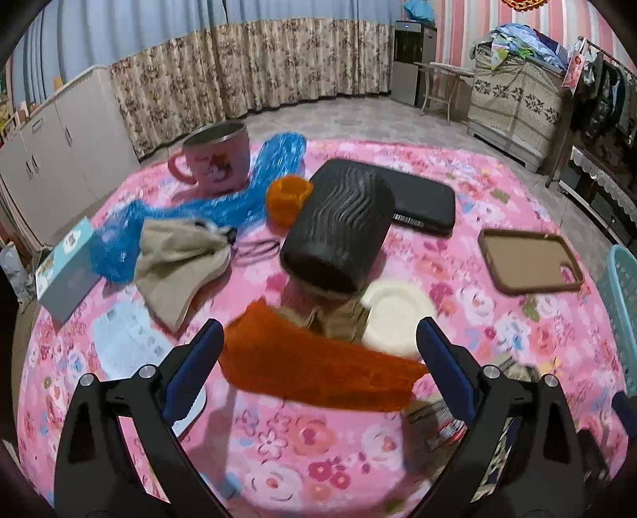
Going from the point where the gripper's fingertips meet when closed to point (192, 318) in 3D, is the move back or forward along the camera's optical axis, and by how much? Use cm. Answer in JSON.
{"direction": "forward", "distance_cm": 3.3}

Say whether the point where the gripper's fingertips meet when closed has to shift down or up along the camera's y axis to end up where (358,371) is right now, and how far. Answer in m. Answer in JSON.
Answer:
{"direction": "down", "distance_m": 0.022}

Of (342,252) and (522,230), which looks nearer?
(342,252)

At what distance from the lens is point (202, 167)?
0.231 meters

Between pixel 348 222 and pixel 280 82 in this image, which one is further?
pixel 280 82

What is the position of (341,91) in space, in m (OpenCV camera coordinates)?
(0.251, -1.743, 2.240)

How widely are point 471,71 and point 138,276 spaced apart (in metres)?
2.508

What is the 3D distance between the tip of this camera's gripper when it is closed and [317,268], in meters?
0.028

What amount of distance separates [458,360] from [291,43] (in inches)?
99.64

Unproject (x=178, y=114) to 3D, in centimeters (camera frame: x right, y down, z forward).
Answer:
(-118.1, -117.6, 158.7)

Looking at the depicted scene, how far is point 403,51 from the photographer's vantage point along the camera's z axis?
1.865 meters

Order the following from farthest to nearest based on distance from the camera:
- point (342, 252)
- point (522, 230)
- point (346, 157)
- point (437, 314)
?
point (346, 157) → point (522, 230) → point (437, 314) → point (342, 252)

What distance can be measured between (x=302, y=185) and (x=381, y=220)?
0.274 feet

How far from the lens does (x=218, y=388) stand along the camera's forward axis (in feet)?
0.423

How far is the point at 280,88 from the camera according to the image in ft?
6.358

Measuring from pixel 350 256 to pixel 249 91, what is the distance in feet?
7.590

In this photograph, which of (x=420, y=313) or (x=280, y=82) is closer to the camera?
(x=420, y=313)

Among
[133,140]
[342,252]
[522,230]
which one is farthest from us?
[133,140]

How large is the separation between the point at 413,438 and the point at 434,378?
5.8cm

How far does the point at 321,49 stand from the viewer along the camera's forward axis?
1.798 metres

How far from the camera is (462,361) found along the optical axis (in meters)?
0.071

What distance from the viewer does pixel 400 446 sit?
10.1 cm

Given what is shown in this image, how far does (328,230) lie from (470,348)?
127 mm

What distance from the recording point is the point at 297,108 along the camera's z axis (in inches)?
81.23

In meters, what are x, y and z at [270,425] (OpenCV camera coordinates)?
(-0.028, 0.099, 0.114)

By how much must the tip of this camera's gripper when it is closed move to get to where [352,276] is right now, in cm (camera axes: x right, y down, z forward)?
(1.9, -2.2, 0.7)

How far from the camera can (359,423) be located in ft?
0.374
